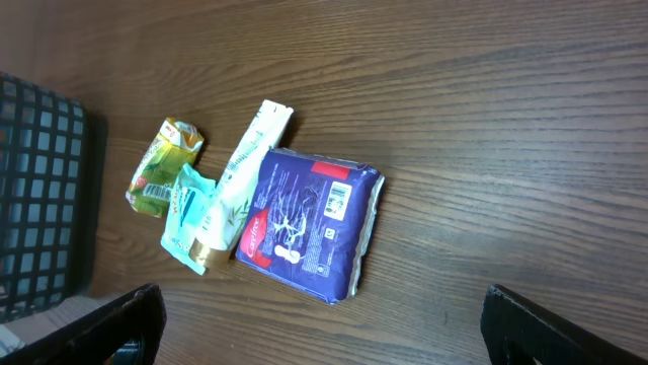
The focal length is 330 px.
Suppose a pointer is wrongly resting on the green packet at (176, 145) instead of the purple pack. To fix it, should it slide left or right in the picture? Right.
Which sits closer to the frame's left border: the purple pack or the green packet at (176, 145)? The green packet.
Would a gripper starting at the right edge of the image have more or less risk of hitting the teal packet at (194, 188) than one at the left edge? Less.
